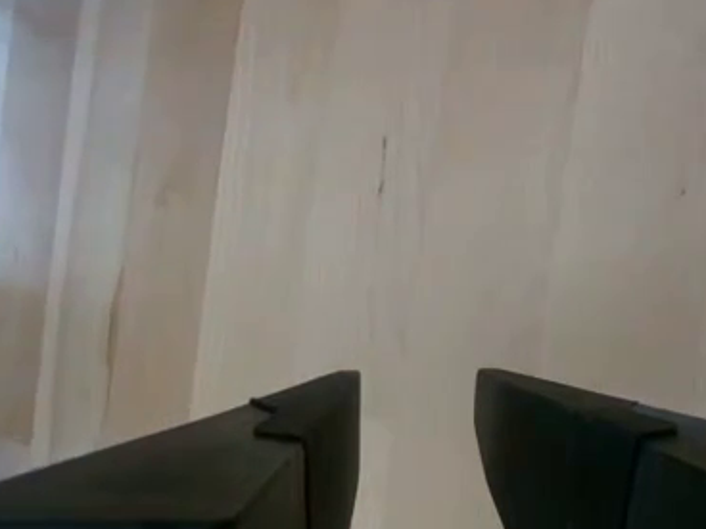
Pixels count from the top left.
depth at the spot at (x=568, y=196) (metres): 0.219
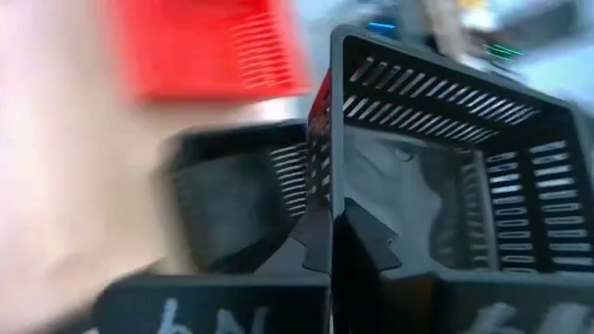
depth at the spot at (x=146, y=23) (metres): 0.405
